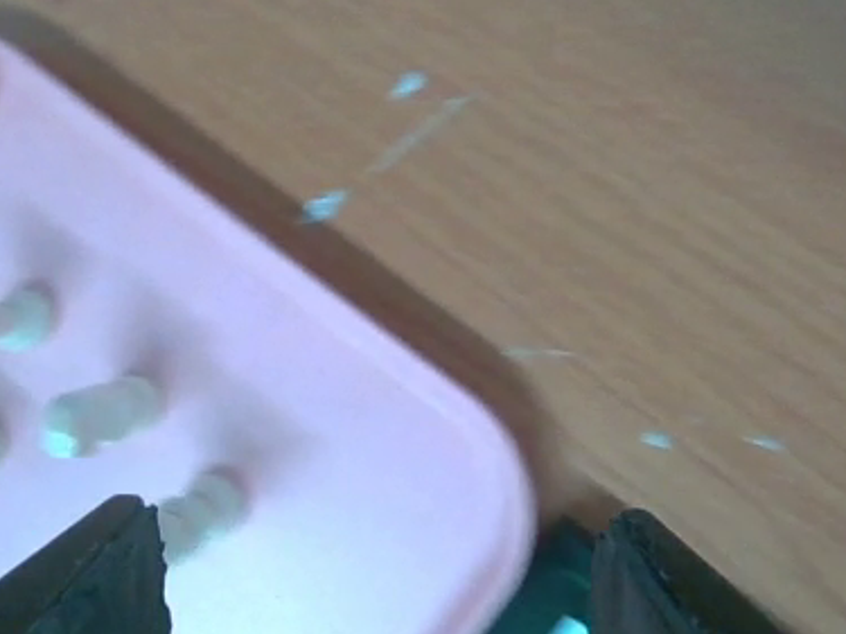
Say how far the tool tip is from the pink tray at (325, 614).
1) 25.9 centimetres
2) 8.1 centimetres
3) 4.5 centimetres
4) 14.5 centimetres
4)
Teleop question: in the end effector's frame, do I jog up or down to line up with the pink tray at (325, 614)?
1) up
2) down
2)
